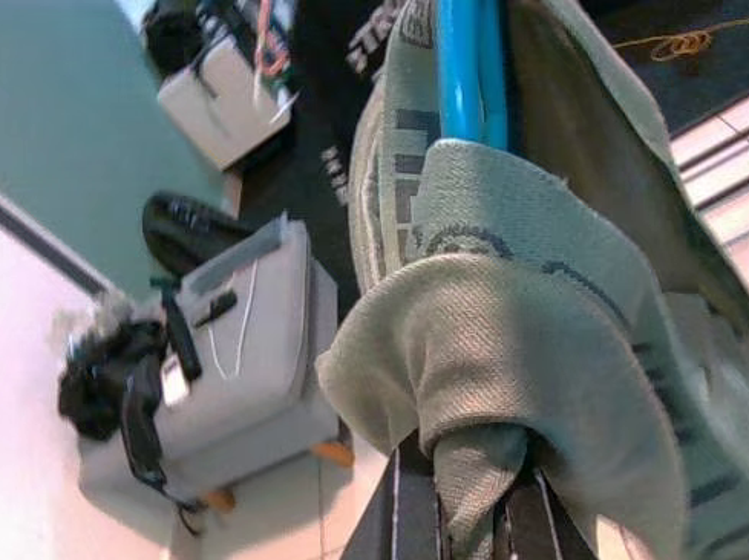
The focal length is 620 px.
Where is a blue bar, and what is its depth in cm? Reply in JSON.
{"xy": [469, 69], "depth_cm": 10.9}
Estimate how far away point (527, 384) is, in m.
0.083
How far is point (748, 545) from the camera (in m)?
0.148
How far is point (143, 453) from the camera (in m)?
1.020
